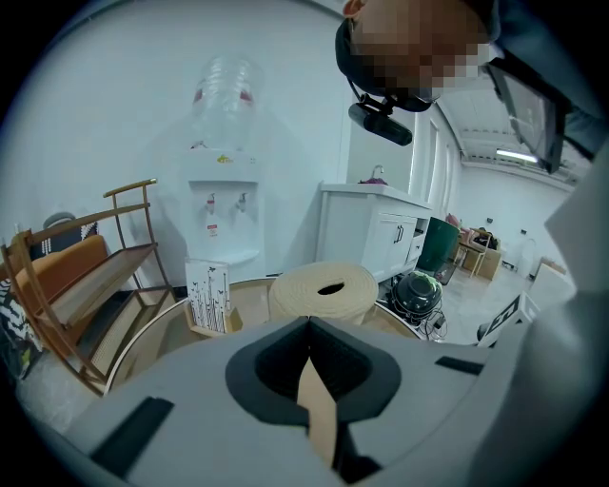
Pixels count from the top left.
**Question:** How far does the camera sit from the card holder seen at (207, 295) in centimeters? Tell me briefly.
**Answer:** Around 20.5 centimeters.

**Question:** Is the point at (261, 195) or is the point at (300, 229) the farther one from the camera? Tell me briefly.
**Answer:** Probably the point at (300, 229).

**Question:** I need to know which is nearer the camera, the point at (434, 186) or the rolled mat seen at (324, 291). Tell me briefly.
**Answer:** The rolled mat seen at (324, 291), it seems.

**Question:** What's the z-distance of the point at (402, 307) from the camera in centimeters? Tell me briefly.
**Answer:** Around 76.9 centimeters.

